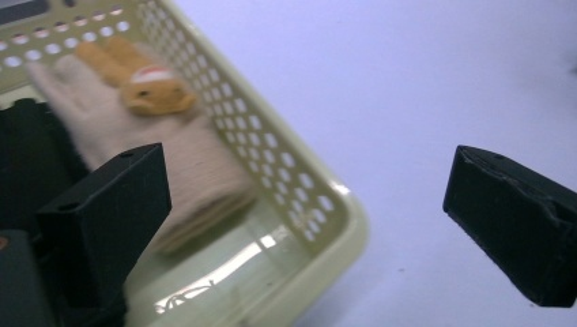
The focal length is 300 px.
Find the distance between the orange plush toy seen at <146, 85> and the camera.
18.5 centimeters

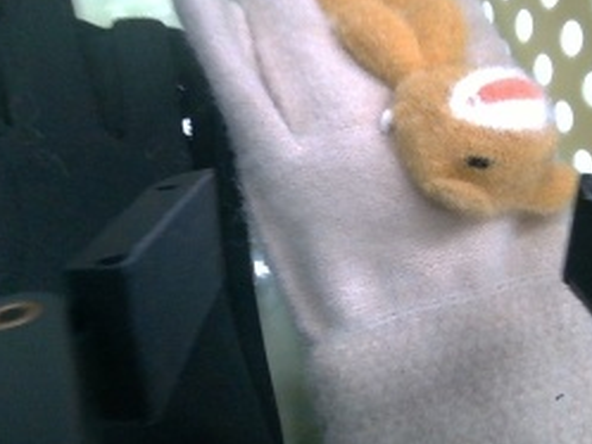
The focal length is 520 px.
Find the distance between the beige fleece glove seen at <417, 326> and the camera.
12.1 centimeters

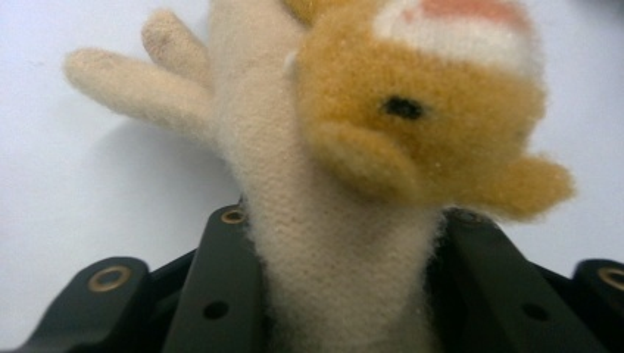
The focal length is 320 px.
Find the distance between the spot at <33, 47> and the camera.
13.7 centimeters

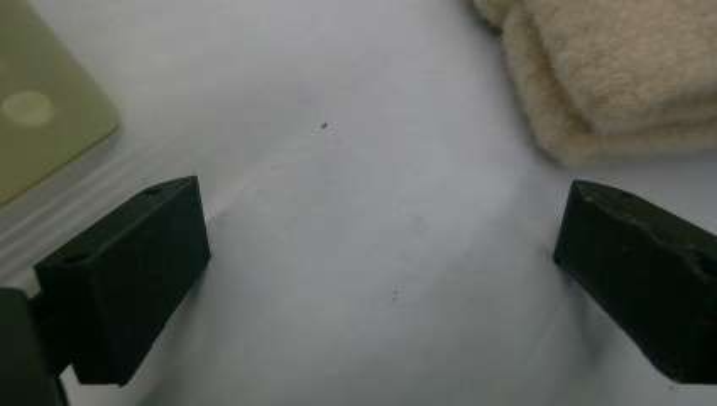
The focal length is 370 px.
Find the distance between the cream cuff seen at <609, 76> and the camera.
8.7 centimeters

